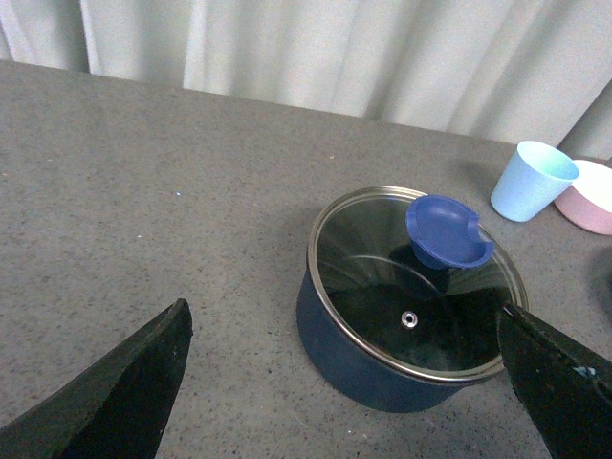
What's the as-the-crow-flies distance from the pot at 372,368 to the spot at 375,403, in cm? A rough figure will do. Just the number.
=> 6
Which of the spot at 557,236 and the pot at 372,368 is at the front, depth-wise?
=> pot at 372,368
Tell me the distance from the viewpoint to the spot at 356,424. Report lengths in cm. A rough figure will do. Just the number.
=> 28
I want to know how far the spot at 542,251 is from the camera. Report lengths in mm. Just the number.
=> 463
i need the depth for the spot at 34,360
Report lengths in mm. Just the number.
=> 265
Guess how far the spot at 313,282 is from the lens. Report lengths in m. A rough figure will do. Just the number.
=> 0.25
